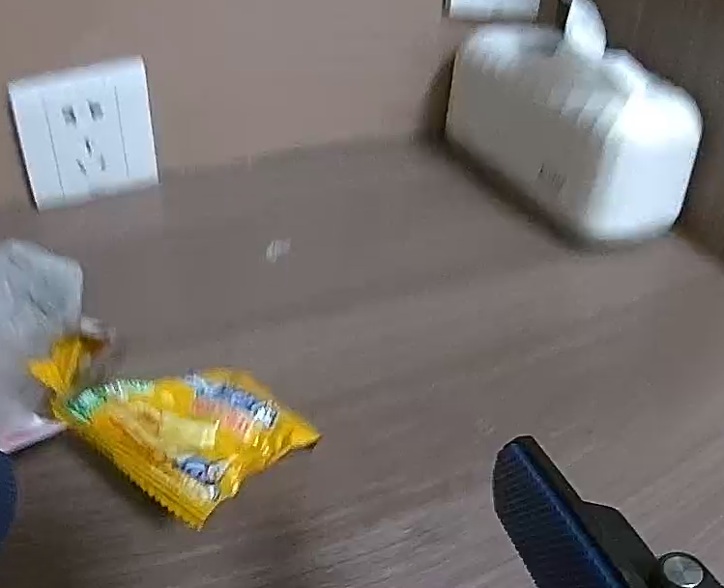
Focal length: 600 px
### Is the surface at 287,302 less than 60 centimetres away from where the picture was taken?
yes

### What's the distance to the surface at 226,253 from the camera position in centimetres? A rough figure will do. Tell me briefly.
The depth is 32 centimetres.

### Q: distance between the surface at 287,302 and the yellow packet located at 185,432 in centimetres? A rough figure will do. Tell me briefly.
It comes to 11 centimetres.

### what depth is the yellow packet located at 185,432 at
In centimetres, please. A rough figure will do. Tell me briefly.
Close to 19 centimetres.

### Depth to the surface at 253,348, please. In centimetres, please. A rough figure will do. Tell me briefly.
Maybe 27 centimetres.

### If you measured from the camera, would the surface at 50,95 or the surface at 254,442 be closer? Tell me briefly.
Pretty sure it's the surface at 254,442.

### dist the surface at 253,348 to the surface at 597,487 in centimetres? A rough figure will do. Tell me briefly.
16 centimetres or so.

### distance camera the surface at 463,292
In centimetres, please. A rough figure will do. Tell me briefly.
It's 31 centimetres away.

